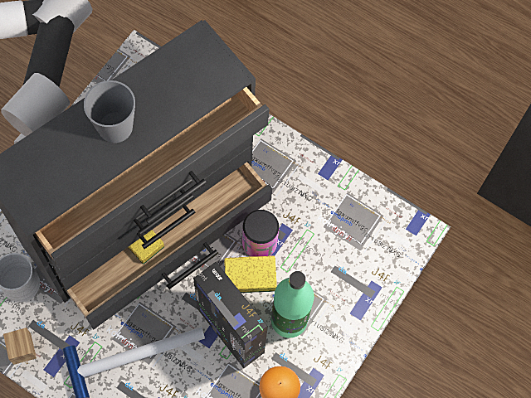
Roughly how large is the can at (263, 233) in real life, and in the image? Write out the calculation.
Physical size ≈ 7.2 cm
Edge pixels: (242, 233), (278, 233)
Apparent size = 278 - 242 = 36 px
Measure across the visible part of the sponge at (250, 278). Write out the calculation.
Physical size ≈ 7.3 cm
Edge pixels: (250, 257), (251, 292)
Apparent size = sqrt((251 - 250)^2 + (292 - 257)^2) = 35 px
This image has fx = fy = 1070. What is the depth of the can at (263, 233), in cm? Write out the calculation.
Depth = focal length * physical size / apparent size = 1070 * 7.2 / 36 = 214.0 cm
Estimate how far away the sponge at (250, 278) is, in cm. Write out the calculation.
Depth = focal length * physical size / apparent size = 1070 * 7.3 / 35 = 223.2 cm
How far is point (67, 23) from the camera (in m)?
2.122
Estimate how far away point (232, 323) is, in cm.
197.4
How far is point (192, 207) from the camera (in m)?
2.281
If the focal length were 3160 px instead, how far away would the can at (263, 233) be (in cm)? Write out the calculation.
Depth = focal length * physical size / apparent size = 3160 * 7.2 / 36 = 632.0 cm
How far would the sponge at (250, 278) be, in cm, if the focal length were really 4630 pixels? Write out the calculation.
Depth = focal length * physical size / apparent size = 4630 * 7.3 / 35 = 965.7 cm
